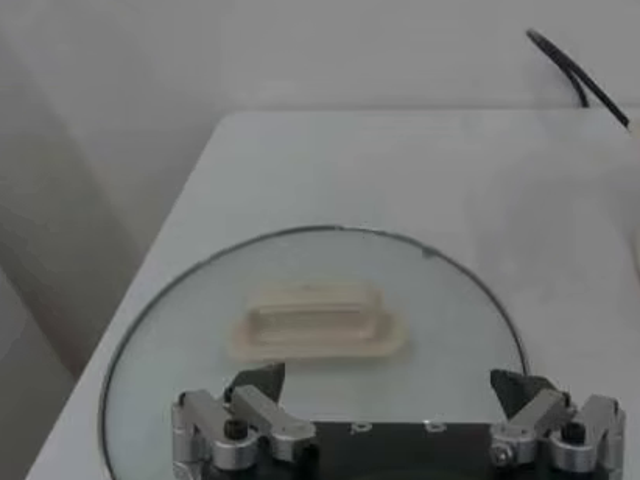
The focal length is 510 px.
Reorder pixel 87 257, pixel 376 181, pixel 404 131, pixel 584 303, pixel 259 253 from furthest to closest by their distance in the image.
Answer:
pixel 87 257, pixel 404 131, pixel 376 181, pixel 259 253, pixel 584 303

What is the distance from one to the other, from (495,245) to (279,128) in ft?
0.984

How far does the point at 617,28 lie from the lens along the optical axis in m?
0.557

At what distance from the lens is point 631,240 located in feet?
1.397

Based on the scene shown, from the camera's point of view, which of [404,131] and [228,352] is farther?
[404,131]

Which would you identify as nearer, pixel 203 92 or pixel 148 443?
pixel 148 443

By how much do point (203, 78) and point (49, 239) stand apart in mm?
372

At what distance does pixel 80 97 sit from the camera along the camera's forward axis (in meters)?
0.658

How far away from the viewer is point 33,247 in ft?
2.677

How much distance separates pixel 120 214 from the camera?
0.765 m

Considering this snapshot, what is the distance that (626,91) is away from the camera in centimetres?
60.3

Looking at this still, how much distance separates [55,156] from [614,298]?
0.687 metres

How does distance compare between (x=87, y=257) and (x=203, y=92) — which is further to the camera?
(x=87, y=257)

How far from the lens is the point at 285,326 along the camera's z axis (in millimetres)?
331

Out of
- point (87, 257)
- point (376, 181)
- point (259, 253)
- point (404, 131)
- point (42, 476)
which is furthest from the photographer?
point (87, 257)

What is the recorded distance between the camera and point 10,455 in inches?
26.85

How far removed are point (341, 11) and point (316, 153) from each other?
0.524ft

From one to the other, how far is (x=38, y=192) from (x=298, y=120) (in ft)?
1.302

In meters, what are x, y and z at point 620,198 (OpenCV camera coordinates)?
(0.291, -0.040, 0.473)

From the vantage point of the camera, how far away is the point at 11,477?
68.4cm

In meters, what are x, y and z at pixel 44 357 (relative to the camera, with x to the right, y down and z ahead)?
(-0.392, 0.168, 0.758)

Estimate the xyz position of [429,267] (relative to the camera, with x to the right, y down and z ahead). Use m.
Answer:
(0.090, 0.022, 0.414)

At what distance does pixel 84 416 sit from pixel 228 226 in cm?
20.1
